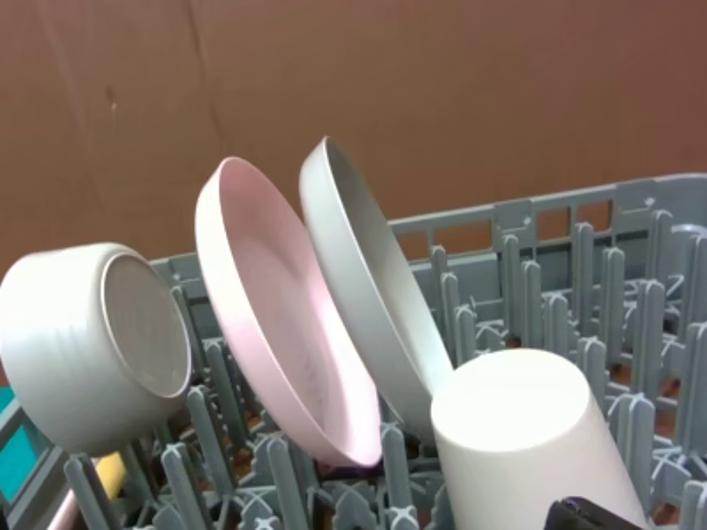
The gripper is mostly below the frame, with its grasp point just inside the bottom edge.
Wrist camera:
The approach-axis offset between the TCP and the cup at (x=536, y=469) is 8 centimeters.
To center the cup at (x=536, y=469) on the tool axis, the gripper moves 9 centimeters right and 5 centimeters down.
